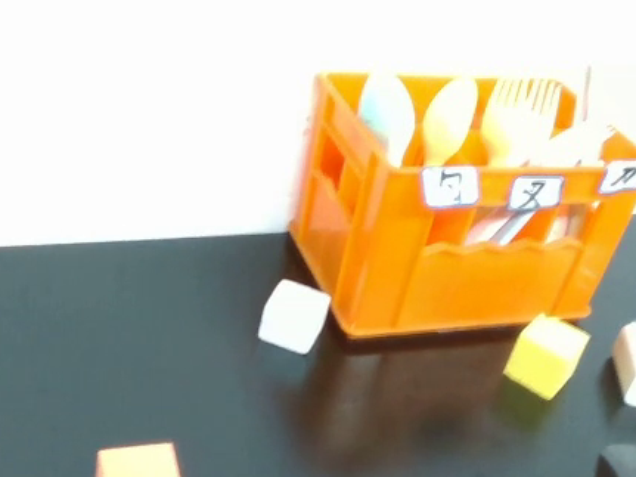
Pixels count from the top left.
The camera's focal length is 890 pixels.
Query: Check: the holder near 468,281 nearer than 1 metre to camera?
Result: Yes.
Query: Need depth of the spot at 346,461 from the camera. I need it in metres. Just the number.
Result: 0.514
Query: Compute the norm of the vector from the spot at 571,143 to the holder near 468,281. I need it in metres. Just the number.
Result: 0.119
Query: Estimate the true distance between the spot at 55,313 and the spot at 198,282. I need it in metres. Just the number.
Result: 0.103
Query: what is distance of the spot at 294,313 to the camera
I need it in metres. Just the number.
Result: 0.576
